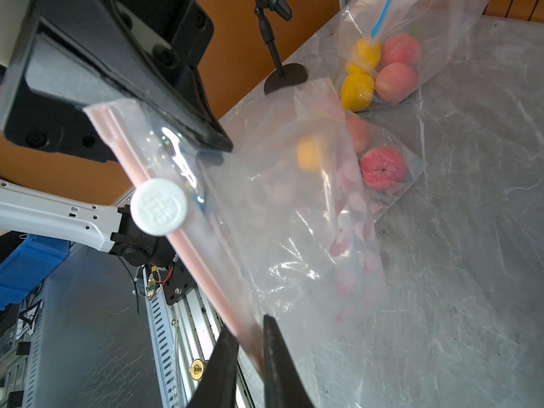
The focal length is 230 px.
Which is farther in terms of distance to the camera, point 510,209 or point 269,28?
point 269,28

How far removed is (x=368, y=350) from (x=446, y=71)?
461 mm

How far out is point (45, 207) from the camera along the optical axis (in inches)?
12.01

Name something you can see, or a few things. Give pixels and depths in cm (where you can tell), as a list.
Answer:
- white slider (159,207): 6.0 cm
- pink zipper strip (206,279)
- tabletop (513,211): 32.1 cm
- zip-top bag (284,219)

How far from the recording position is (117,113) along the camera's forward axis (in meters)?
0.061

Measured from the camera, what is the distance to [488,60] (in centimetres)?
42.5

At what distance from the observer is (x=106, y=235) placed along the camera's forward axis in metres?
0.347

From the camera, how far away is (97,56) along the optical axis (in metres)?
0.074

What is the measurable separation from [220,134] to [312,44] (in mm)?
692

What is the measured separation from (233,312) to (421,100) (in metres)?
0.501

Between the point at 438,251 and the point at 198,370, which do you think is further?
the point at 438,251

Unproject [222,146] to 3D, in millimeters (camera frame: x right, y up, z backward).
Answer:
(-18, 19, -80)

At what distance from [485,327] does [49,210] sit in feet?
1.897

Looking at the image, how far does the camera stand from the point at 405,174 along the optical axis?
0.346 m

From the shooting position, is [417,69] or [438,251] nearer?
[438,251]

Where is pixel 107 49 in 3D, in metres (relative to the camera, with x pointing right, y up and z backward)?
(-0.057, 0.050, -0.073)

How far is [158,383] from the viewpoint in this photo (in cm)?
38.0

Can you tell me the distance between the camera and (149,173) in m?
0.061
